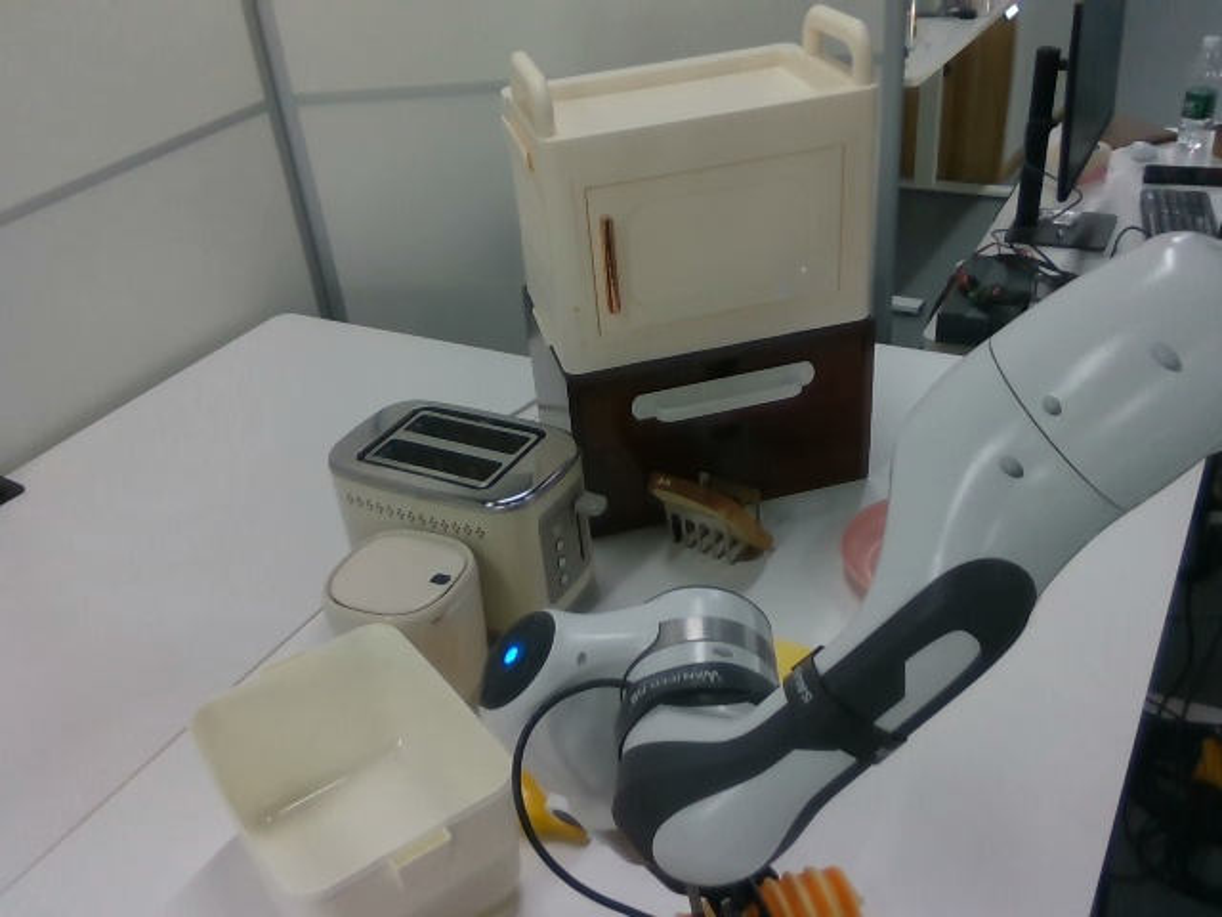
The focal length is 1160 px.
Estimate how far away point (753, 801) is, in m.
0.593
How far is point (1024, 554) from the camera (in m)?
0.556
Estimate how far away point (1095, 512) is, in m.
0.557
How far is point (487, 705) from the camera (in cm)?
69.0
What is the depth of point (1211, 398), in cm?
52.2
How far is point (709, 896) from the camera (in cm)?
79.0
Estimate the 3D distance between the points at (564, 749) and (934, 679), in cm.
23.2
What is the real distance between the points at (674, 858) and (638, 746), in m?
0.061
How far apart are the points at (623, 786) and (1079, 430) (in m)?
0.296
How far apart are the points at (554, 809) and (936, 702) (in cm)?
33.1
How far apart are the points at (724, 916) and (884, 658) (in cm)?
32.4
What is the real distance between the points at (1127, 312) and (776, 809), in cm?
29.6
